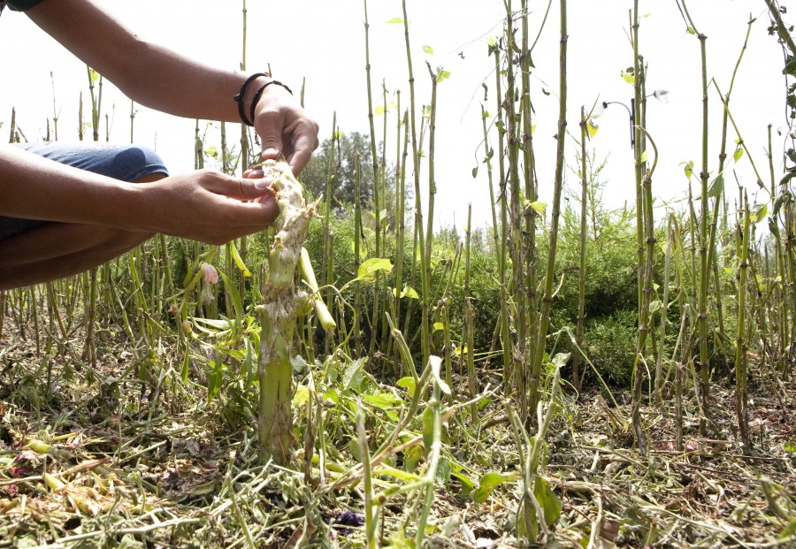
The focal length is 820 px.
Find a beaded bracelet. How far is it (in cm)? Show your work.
Pixel: (256, 96)
Edges: (238, 114), (270, 74)
Size in pixels = sqrt((270 - 238)^2 + (114 - 74)^2) = 51 px
True size: about 6.3 cm
Depth = focal length * true size / size in pixels = 820 * 6.3 / 51 = 101.3 cm
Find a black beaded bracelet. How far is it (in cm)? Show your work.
Pixel: (243, 92)
Edges: (241, 119), (255, 72)
Size in pixels = sqrt((255 - 241)^2 + (119 - 72)^2) = 49 px
True size: about 6.0 cm
Depth = focal length * true size / size in pixels = 820 * 6.0 / 49 = 100.4 cm
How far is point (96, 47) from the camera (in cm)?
108.5
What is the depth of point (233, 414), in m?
0.959
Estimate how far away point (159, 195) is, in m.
0.826
